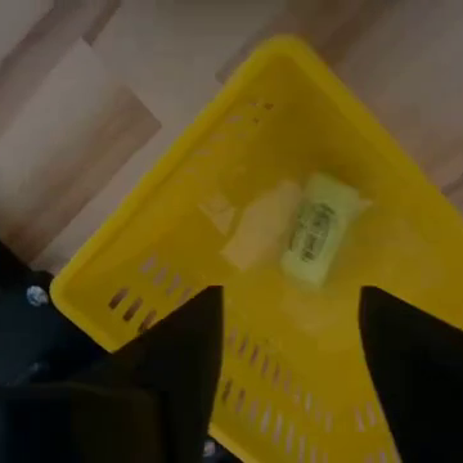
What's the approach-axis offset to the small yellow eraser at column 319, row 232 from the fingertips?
about 0.07 metres
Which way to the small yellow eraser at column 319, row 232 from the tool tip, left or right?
right
